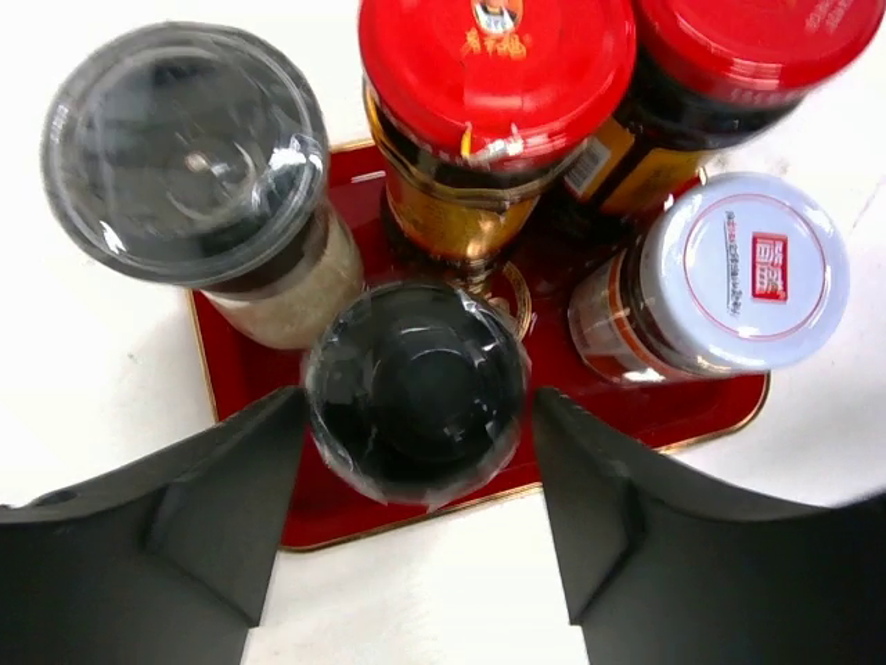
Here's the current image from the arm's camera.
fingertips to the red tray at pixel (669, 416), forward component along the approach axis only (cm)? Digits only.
4.9
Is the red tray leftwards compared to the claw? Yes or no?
no
